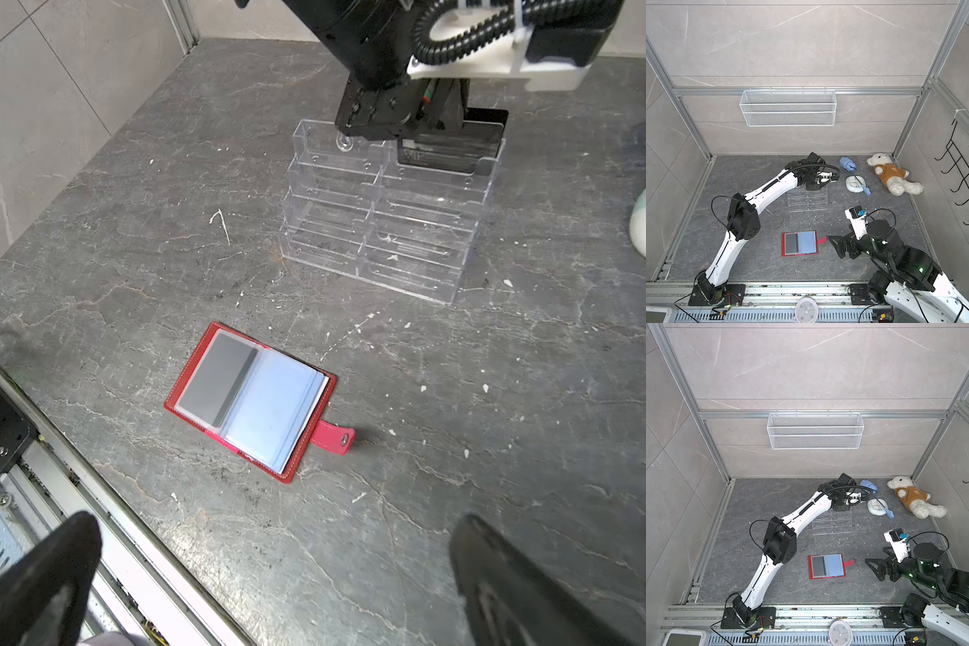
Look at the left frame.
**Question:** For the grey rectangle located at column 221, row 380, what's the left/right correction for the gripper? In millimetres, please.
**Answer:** Something like 55 millimetres left.

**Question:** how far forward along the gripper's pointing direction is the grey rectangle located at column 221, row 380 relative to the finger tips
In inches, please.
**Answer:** The grey rectangle located at column 221, row 380 is 10.0 inches ahead.

